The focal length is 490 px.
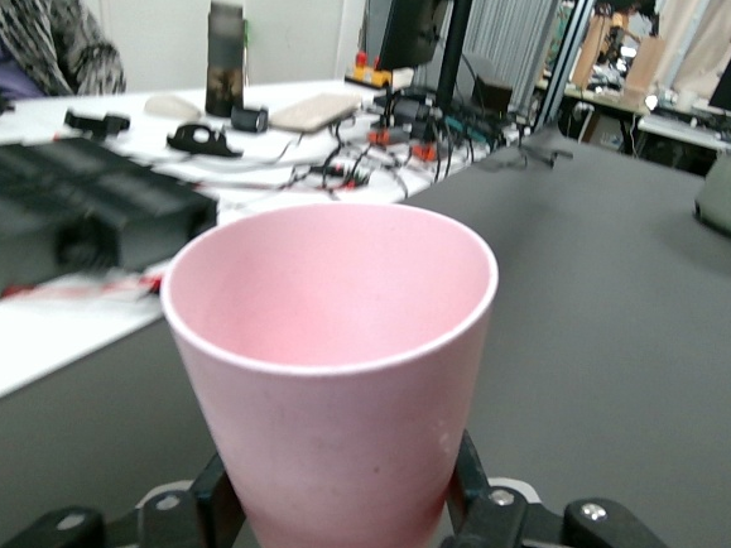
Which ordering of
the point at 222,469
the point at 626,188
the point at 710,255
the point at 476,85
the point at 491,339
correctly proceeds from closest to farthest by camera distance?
the point at 222,469 < the point at 491,339 < the point at 710,255 < the point at 626,188 < the point at 476,85

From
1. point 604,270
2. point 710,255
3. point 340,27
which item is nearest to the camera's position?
point 604,270

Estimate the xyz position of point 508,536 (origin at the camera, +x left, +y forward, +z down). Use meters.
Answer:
(-0.029, 0.095, 0.052)

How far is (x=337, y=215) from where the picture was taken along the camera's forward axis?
138 mm

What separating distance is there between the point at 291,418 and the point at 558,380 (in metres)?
0.404

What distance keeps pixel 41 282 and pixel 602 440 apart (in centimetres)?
50.2

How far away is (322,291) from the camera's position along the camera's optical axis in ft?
0.475

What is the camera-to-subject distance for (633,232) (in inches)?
32.43

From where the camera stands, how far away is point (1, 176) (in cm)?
49.2

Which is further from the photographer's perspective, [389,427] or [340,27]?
[340,27]

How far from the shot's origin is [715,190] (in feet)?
3.034

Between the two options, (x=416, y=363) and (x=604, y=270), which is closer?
(x=416, y=363)

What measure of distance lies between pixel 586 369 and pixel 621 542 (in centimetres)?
40.2

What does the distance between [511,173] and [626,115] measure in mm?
2102

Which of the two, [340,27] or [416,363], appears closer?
[416,363]

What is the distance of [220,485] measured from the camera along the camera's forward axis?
0.128 m

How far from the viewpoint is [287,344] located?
146 millimetres

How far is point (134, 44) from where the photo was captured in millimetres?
2096

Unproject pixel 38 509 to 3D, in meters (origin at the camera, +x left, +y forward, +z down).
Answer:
(0.178, 0.266, 0.128)

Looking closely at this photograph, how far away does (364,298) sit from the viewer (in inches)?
5.75

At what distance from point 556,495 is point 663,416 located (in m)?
0.163

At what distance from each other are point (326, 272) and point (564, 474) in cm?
29.1

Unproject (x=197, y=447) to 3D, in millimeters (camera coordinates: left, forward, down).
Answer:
(108, 316, 112)
